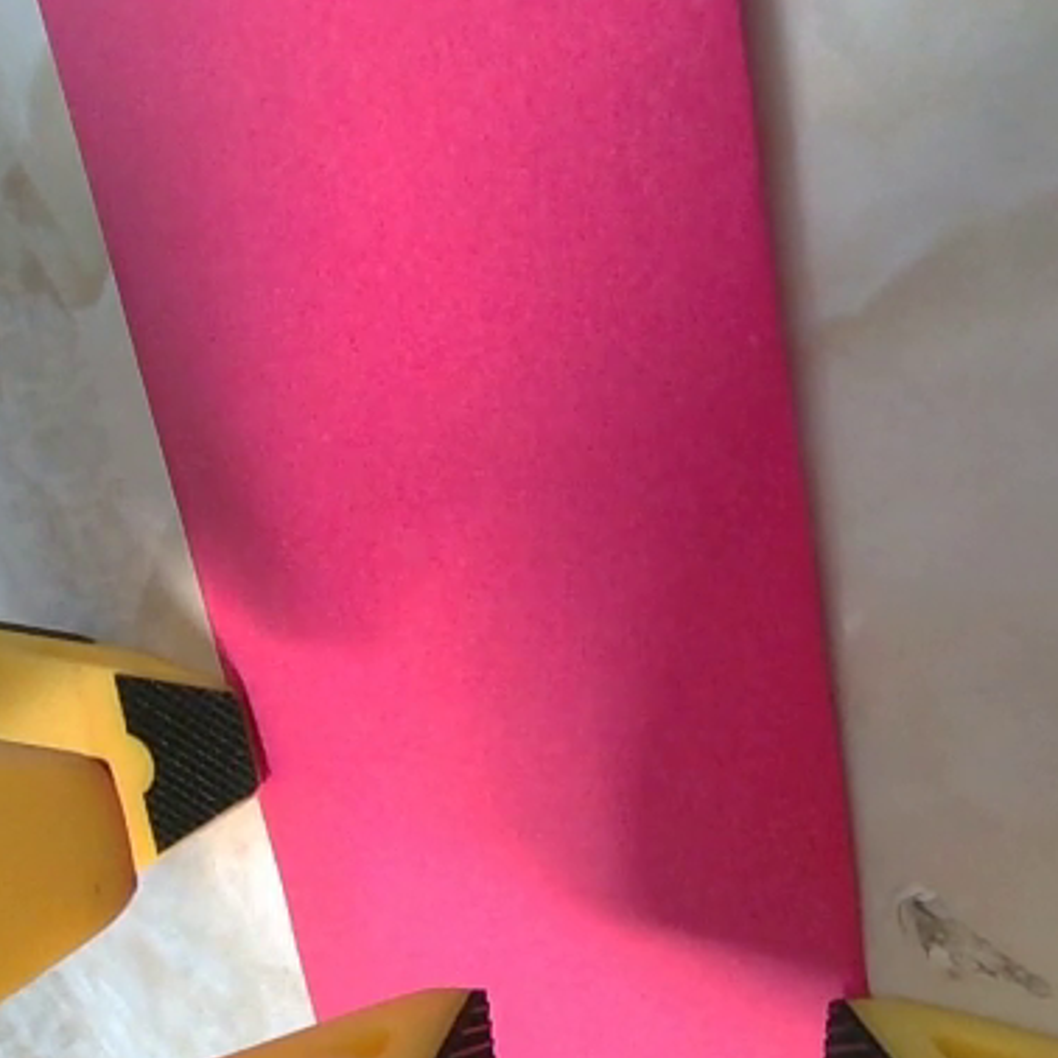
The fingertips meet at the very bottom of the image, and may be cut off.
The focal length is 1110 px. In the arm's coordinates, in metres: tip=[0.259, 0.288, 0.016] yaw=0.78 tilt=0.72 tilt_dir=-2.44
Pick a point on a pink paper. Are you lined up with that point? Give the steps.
Pink paper: at (429, 194)
Spot straight below the gripper: (729, 991)
Offset right in the image ≈ -0.033 m
Offset up in the image ≈ 0.066 m
Image right, in the arm's axes = (cos(yaw), sin(yaw)) = (cos(0.78), sin(0.78)) = (0.711, 0.703)
Image up, in the arm's axes = (-sin(yaw), cos(yaw)) = (-0.703, 0.711)
Move = offset right × image right + offset up × image up = -0.033 × (0.711, 0.703) + 0.066 × (-0.703, 0.711) = (-0.070, 0.024) m
Goal = tip + move = (0.259, 0.288) + (-0.070, 0.024) = (0.189, 0.312) m
Length of the move = √((-0.070)² + 0.024²) = 0.074 m
Lined up (within 0.02 m)? 0.074 ≥ 0.02, so no
